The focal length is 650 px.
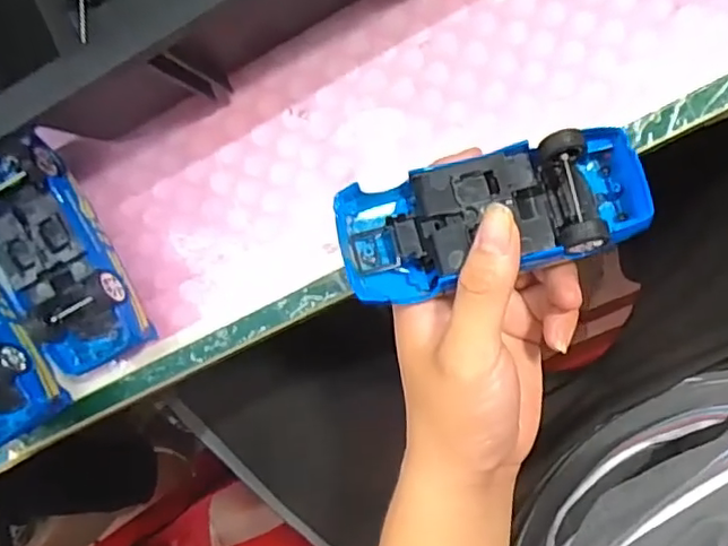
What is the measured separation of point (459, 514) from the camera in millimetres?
284

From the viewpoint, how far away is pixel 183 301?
39.5 cm

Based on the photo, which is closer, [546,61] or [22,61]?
[546,61]

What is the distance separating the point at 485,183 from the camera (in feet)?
0.913

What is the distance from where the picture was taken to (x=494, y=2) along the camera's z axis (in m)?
0.354

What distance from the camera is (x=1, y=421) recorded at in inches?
15.89

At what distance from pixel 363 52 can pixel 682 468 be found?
0.899 feet

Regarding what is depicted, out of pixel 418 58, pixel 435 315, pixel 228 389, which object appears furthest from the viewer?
pixel 228 389

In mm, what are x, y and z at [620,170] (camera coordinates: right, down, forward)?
(115, -46, 285)

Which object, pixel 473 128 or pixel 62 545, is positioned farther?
pixel 62 545

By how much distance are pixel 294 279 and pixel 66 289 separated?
0.416 feet

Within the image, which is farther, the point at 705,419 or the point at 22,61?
the point at 22,61

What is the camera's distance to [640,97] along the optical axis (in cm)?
33.0

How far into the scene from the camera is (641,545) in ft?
0.887

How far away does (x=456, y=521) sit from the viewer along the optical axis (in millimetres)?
285

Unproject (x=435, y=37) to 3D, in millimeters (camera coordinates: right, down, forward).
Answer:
(41, -125, 361)

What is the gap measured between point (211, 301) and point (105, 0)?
0.611 ft

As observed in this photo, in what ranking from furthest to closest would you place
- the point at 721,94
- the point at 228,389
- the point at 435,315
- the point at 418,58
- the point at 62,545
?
the point at 62,545 → the point at 228,389 → the point at 418,58 → the point at 721,94 → the point at 435,315

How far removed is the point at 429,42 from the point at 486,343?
0.188 meters

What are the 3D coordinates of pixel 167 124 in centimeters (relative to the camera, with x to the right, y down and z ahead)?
(-11.1, -8.4, 40.8)

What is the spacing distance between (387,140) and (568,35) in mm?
109

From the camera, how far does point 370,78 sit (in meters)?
0.369

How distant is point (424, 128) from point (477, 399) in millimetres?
166
